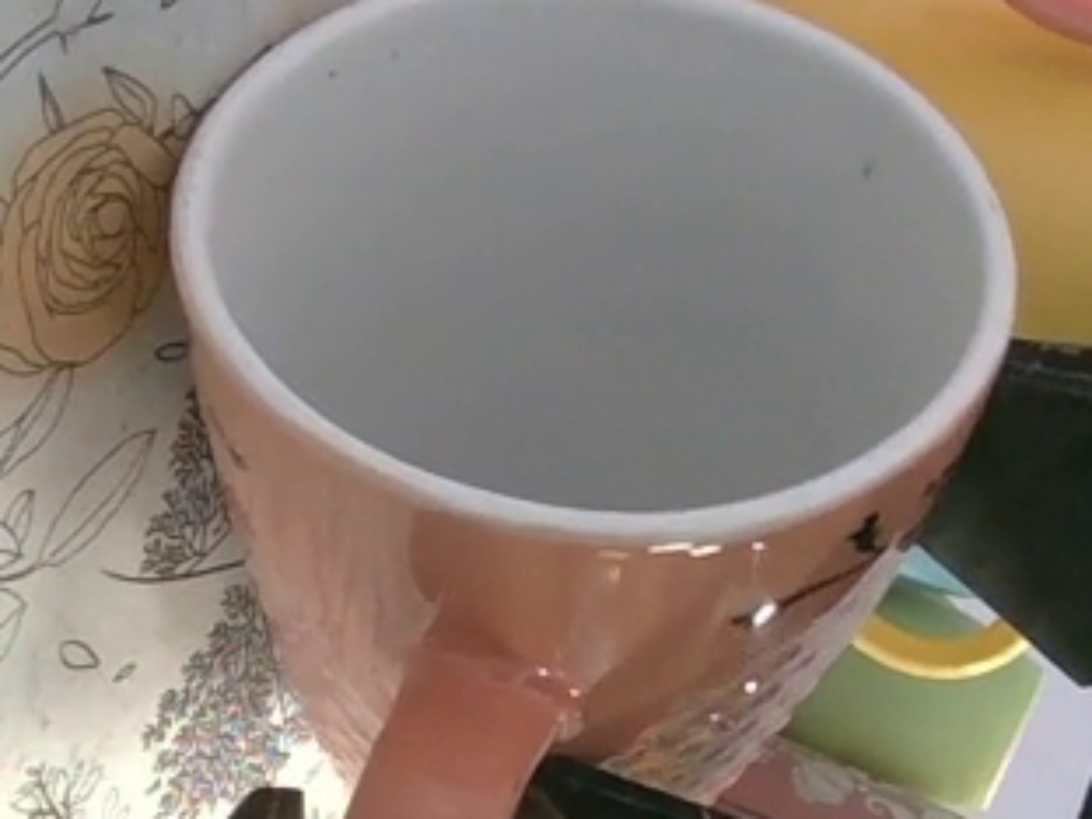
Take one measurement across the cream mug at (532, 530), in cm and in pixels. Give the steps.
True span ≈ 6.8 cm
Edges: (252, 575), (950, 464)
Span in the image = √((950 - 252)² + (575 - 464)²) = 707 px
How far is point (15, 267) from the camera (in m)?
0.142
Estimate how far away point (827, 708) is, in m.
0.565
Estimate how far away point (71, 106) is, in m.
0.140
